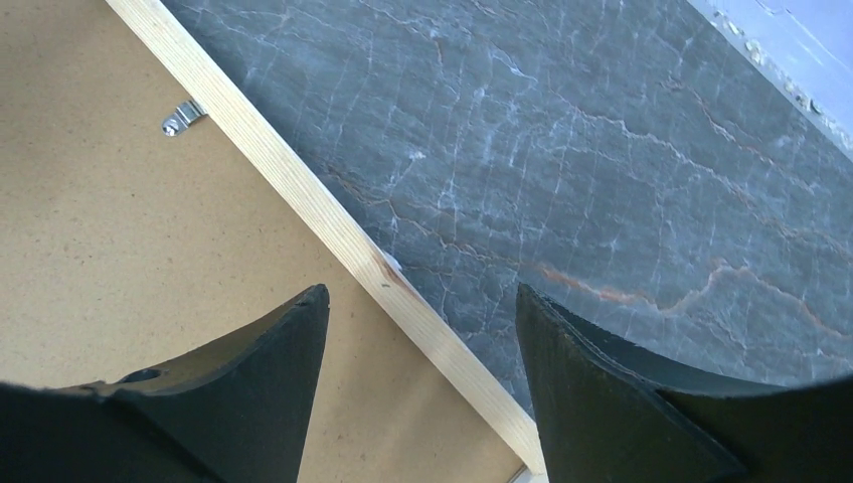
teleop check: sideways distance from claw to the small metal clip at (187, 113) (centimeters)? Left: 9.5 cm
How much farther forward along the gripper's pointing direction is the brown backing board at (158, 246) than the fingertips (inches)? Approximately 1.1 in
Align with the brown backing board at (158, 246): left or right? Left
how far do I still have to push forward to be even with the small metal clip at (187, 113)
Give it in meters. Approximately 0.070 m
